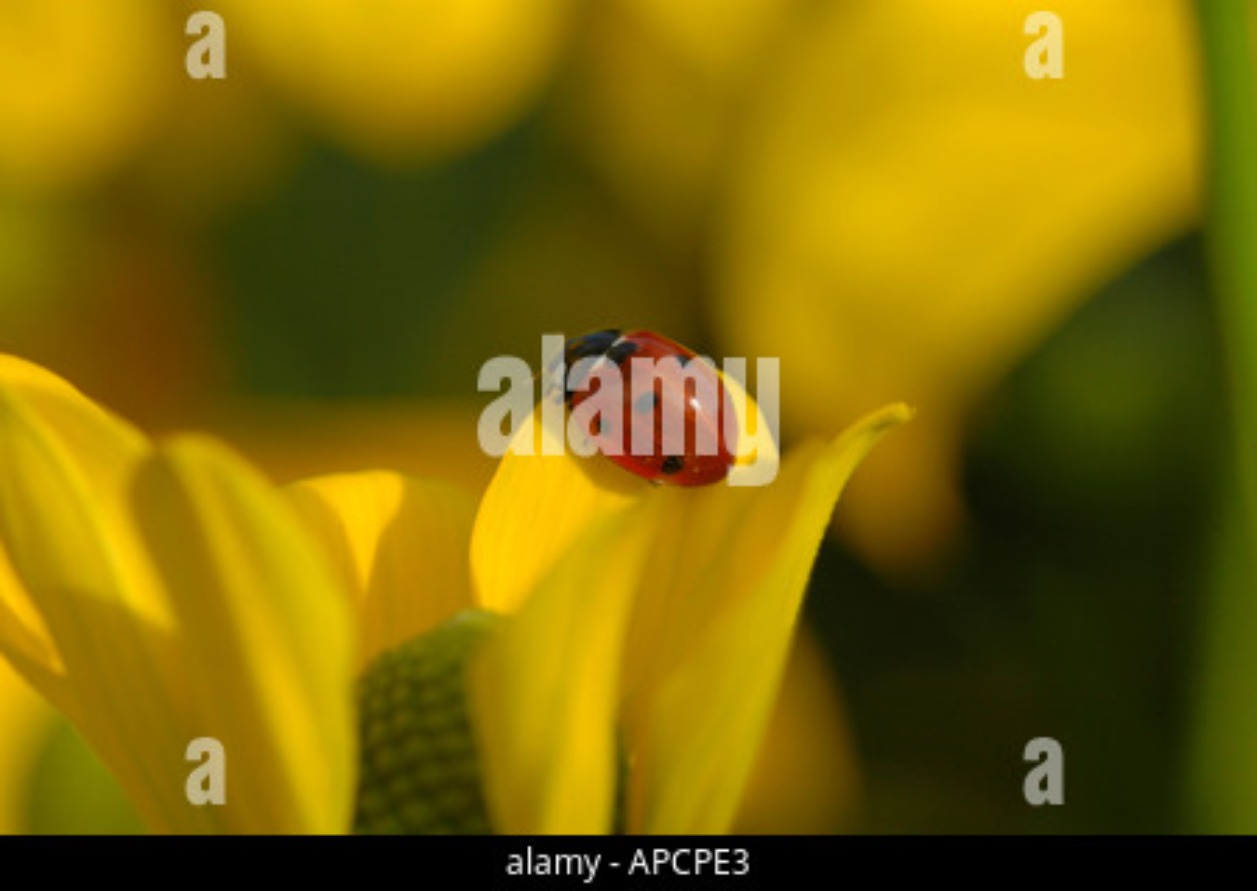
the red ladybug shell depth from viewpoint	0.12 meters
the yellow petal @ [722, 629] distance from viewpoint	0.09 meters
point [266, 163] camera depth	0.13 meters
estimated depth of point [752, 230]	0.13 meters
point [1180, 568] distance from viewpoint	0.12 meters
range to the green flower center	0.09 meters
